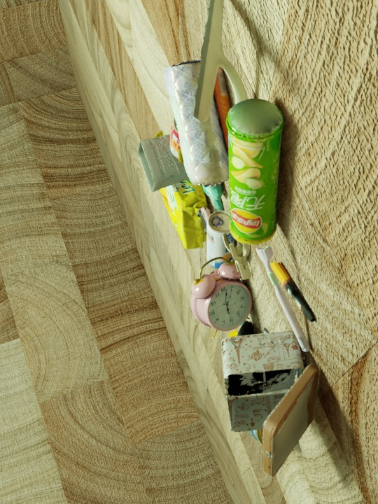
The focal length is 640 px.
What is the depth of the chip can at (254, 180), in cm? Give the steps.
Edge pixels: (254, 98), (254, 244)
Actual size parallel to the image plane ≈ 19.7 cm
Apparent size = 244 - 98 = 146 px
Depth = focal length × actual size / apparent size = 640 × 19.7 / 146 = 86.4 cm
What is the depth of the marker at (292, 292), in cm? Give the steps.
Edge pixels: (273, 261), (313, 321)
Actual size parallel to the image plane ≈ 10.8 cm
Apparent size = √((313 - 273)² + (321 - 261)²) = 72 px
Depth = focal length × actual size / apparent size = 640 × 10.8 / 72 = 96.0 cm
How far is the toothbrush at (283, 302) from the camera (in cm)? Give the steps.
Edge pixels: (260, 244), (309, 350)
Actual size parallel to the image plane ≈ 17.5 cm
Apparent size = √((309 - 260)² + (350 - 244)²) = 117 px
Depth = focal length × actual size / apparent size = 640 × 17.5 / 117 = 95.7 cm
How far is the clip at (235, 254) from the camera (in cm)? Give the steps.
Edge pixels: (225, 234), (249, 279)
Actual size parallel to the image plane ≈ 9.3 cm
Apparent size = √((249 - 225)² + (279 - 234)²) = 51 px
Depth = focal length × actual size / apparent size = 640 × 9.3 / 51 = 116.7 cm
